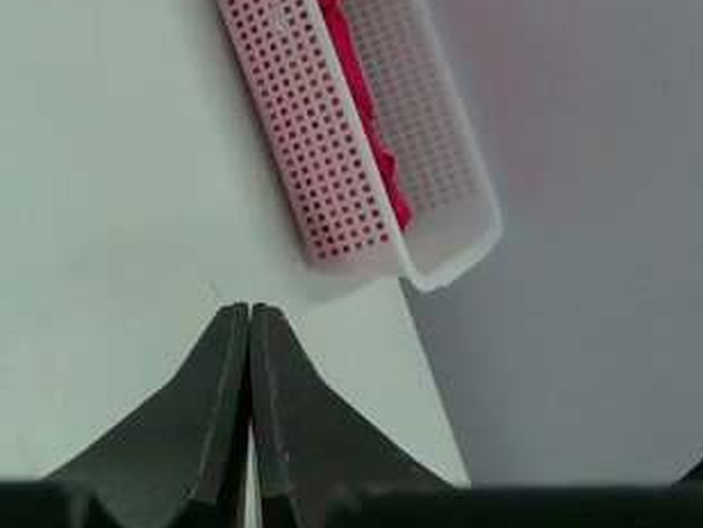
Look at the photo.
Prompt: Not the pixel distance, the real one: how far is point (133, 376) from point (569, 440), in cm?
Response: That's roughly 56.2 centimetres.

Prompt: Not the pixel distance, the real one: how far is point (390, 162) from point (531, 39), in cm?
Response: That's roughly 18.8 centimetres.

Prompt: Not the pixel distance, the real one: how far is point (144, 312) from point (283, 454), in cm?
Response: That's roughly 52.3 centimetres.

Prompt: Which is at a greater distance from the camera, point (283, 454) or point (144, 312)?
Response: That would be point (144, 312).

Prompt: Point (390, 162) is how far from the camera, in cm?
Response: Somewhere near 89.3 centimetres.

